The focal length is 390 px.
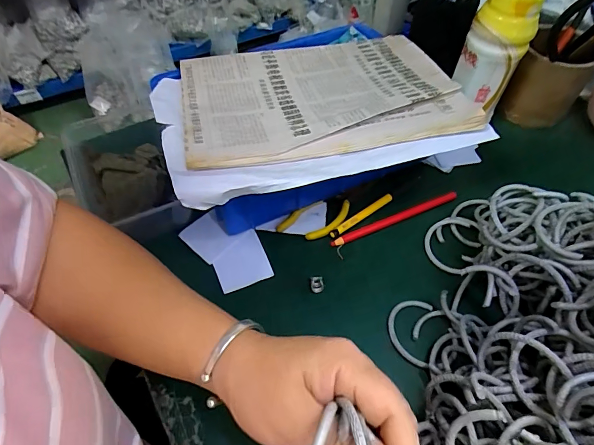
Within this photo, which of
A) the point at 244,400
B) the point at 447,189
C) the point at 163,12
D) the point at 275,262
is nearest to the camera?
the point at 244,400

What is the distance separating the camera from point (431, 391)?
0.923 feet

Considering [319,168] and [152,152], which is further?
[152,152]

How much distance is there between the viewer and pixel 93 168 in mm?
411

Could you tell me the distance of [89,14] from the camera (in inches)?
75.57

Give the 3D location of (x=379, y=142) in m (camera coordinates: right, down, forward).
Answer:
(0.073, -0.072, 0.345)

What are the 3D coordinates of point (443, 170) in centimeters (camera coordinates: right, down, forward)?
(18.1, -6.4, 47.6)

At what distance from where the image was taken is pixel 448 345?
333mm

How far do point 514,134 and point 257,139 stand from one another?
37.7 cm

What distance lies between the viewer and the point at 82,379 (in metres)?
0.216

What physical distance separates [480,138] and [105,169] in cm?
37.4

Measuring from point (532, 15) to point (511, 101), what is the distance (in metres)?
0.127

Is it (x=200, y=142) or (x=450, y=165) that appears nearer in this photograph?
(x=200, y=142)

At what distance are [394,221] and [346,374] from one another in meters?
0.256

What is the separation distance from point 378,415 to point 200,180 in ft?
0.693

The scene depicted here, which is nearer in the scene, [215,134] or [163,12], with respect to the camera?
[215,134]

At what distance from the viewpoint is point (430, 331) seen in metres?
0.351

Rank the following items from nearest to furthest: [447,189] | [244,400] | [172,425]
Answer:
[244,400]
[172,425]
[447,189]

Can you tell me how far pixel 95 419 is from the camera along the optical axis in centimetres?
20.8

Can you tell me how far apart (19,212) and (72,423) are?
12.3cm

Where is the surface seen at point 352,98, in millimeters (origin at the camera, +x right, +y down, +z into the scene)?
(56, -126, 392)

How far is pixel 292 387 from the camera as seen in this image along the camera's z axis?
0.639 ft

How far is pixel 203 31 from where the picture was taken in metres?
1.987
